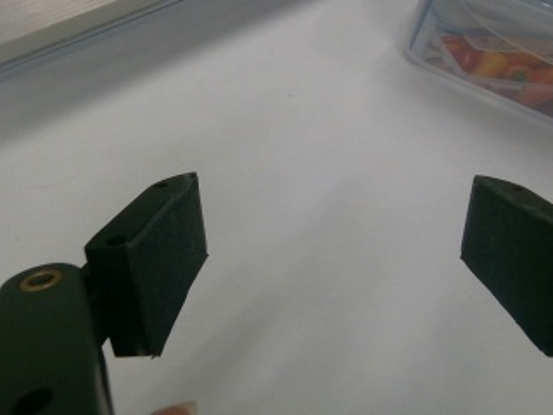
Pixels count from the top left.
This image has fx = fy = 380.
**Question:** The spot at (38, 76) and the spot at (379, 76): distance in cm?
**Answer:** Approx. 18.7 cm.

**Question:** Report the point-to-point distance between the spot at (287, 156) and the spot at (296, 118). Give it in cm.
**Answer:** Approx. 2.6 cm.

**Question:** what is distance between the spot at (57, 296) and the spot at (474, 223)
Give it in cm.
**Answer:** Approx. 9.7 cm.

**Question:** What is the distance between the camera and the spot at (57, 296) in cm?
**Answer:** Approx. 6.9 cm.

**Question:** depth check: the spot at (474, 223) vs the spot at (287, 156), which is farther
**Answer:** The spot at (287, 156).

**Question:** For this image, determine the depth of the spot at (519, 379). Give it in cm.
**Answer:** Approx. 14.3 cm.

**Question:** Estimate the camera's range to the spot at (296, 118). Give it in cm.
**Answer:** Approx. 20.2 cm.

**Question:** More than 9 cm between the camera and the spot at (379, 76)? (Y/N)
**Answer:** Y.

